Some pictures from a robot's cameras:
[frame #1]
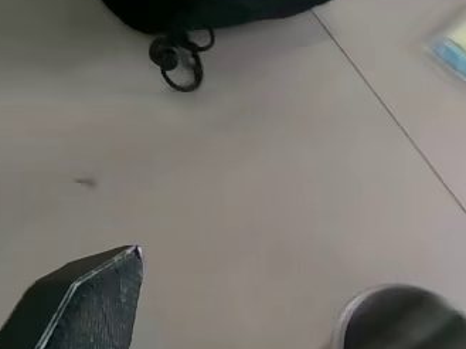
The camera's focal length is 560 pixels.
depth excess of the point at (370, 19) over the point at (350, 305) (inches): 9.5
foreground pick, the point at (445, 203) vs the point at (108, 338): point at (108, 338)
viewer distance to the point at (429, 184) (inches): 13.3
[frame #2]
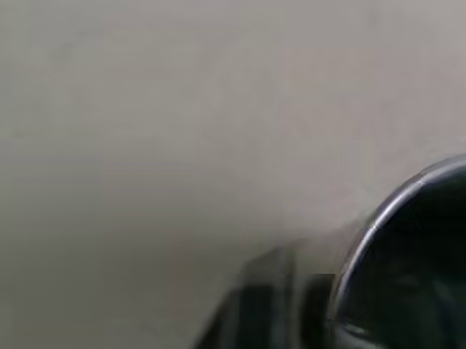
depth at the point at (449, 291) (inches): 2.8
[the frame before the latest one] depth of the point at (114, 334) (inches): 3.5
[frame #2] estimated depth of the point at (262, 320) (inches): 2.7
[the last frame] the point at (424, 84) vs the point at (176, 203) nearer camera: point at (176, 203)
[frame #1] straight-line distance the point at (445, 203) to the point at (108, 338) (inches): 11.4
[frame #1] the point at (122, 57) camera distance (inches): 12.3
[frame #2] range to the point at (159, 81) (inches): 6.0
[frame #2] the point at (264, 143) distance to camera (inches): 6.1
